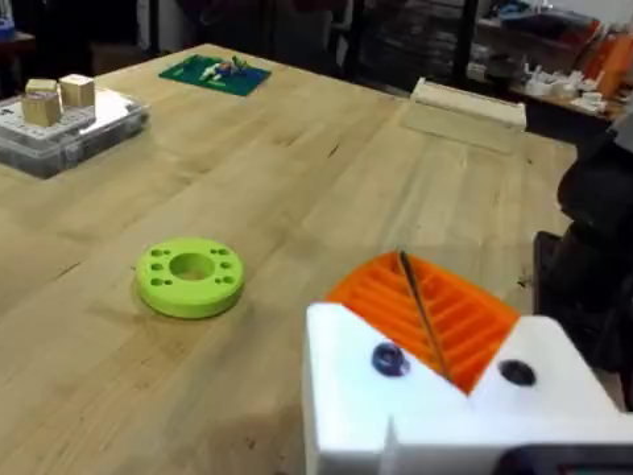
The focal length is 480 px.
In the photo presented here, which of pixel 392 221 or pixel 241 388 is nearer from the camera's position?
pixel 241 388

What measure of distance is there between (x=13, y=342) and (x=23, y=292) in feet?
0.175

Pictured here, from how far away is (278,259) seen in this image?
461 mm

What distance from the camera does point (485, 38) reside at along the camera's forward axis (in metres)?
1.729

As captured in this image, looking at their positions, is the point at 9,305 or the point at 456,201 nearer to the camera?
the point at 9,305

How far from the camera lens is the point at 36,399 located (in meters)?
0.294

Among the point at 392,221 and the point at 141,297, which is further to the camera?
the point at 392,221

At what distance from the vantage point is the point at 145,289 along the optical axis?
1.209 ft

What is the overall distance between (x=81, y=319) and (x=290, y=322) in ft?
0.534

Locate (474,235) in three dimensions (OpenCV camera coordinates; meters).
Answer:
(0.181, -0.002, 0.566)

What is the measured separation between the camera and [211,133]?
0.672 meters

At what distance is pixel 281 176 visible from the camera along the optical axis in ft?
1.978

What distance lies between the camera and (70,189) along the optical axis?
49.4 cm

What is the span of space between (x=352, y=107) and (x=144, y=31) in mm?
2102

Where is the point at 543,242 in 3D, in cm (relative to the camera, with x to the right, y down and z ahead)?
(25.2, 0.5, 55.3)

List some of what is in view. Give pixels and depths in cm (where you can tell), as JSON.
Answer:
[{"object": "green board", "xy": [244, 82], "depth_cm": 87.5}, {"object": "clear box", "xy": [54, 131]}]

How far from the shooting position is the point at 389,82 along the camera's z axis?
193.4 cm

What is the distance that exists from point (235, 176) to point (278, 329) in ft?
0.842
